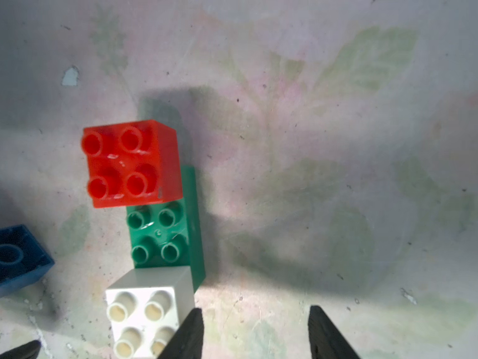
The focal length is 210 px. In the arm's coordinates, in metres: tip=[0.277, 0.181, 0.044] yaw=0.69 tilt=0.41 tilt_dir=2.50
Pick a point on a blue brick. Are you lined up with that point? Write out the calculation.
Blue brick: pixel (0, 260)
Where the gripper would land: (256, 280)
Gap right in the picture: about -0.141 m
Gap up in the picture: about 0.013 m
Picture right, in the arm's axes = (cos(yaw), sin(yaw)) = (cos(0.69), sin(0.69)) = (0.771, 0.637)
Picture up, in the arm's axes = (-sin(yaw), cos(yaw)) = (-0.637, 0.771)
Move = gap right * picture right + gap up * picture up = -0.141 * (0.771, 0.637) + 0.013 * (-0.637, 0.771) = (-0.117, -0.080) m
New position = tip + move = (0.277, 0.181) + (-0.117, -0.080) = (0.160, 0.101) m
Distance to move = sqrt((-0.117)^2 + (-0.080)^2) = 0.142 m
Lined up (within 0.02 m)? 0.142 >= 0.02, so no
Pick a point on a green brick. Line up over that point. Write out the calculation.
Green brick: pixel (163, 225)
Where the gripper would land: (256, 280)
Gap right in the picture: about -0.042 m
Gap up in the picture: about 0.036 m
Picture right, in the arm's axes = (cos(yaw), sin(yaw)) = (cos(0.69), sin(0.69)) = (0.771, 0.637)
Picture up, in the arm's axes = (-sin(yaw), cos(yaw)) = (-0.637, 0.771)
Move = gap right * picture right + gap up * picture up = -0.042 * (0.771, 0.637) + 0.036 * (-0.637, 0.771) = (-0.055, 0.001) m
New position = tip + move = (0.277, 0.181) + (-0.055, 0.001) = (0.222, 0.182) m
Distance to move = sqrt((-0.055)^2 + 0.001^2) = 0.055 m
Already lined up (within 0.02 m)? 0.055 >= 0.02, so no
